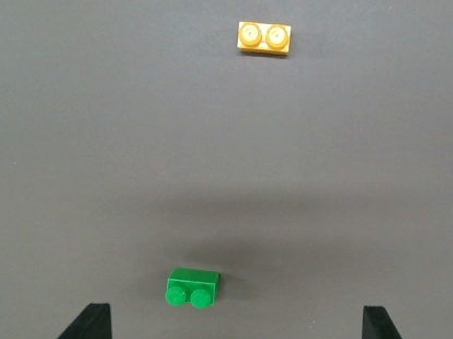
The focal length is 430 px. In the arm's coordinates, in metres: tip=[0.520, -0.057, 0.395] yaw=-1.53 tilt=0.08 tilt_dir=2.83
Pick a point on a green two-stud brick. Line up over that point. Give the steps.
Green two-stud brick: at (193, 287)
Spot straight below the gripper: (265, 152)
Gap right in the picture ~ -0.095 m
Gap up in the picture ~ -0.166 m
Picture right, in the arm's axes = (cos(yaw), sin(yaw)) = (cos(-1.53), sin(-1.53)) = (0.041, -0.999)
Picture up, in the arm's axes = (-sin(yaw), cos(yaw)) = (0.999, 0.041)
Move = gap right * picture right + gap up * picture up = -0.095 * (0.041, -0.999) + (-0.166) * (0.999, 0.041) = (-0.170, 0.088) m
Goal = tip + move = (0.520, -0.057) + (-0.170, 0.088) = (0.350, 0.031) m
Distance to move = sqrt((-0.170)**2 + 0.088**2) = 0.191 m
Lined up to begin with (within 0.02 m)? 0.191 >= 0.02, so no
